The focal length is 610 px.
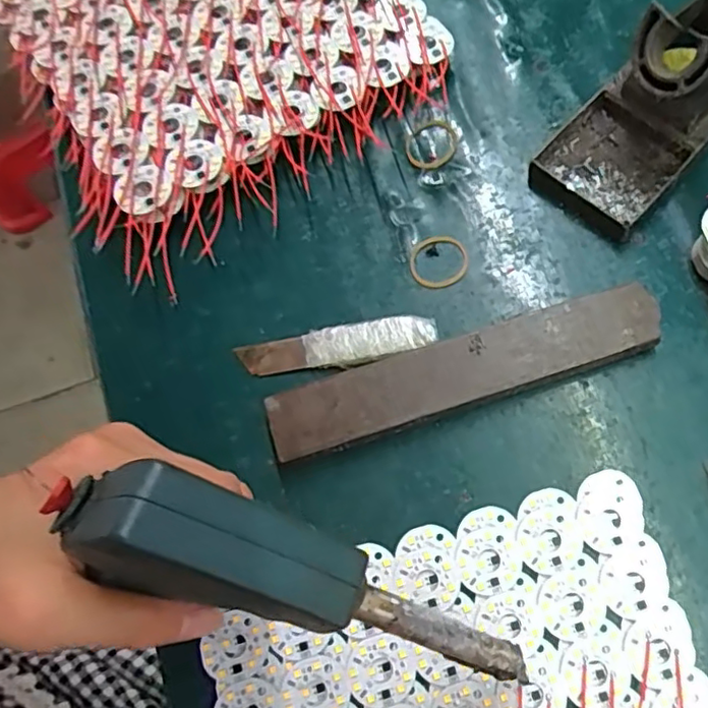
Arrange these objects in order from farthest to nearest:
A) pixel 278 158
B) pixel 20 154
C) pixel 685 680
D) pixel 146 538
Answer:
pixel 20 154 > pixel 278 158 > pixel 685 680 > pixel 146 538

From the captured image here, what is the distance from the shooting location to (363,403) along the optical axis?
0.307 meters

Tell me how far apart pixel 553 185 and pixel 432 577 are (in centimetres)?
22.2

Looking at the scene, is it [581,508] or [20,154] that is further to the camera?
[20,154]

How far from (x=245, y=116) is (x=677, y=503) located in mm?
317

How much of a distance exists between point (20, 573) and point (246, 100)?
0.276m

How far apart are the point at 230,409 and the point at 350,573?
5.95 inches

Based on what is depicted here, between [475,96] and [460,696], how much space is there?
33.3 centimetres

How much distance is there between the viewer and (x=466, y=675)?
0.869ft

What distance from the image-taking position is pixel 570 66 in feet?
1.222

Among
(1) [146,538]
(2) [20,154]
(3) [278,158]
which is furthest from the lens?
(2) [20,154]

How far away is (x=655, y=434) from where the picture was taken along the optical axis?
0.936 ft

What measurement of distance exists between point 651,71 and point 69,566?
1.109 ft

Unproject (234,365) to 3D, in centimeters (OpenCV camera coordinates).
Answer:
(-5.8, 0.8, 34.5)

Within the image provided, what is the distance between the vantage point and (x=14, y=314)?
1.283 m

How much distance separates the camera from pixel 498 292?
331 millimetres

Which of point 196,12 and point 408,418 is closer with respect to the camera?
point 408,418

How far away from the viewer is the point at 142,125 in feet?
1.284

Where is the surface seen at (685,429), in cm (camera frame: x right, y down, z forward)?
(16.9, 3.9, 28.3)

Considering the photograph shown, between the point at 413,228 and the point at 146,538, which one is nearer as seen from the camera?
the point at 146,538

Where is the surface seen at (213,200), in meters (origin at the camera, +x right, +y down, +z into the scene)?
(-0.074, -0.085, 0.379)

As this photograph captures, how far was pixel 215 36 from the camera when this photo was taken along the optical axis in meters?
0.406

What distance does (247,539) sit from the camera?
19.5 centimetres
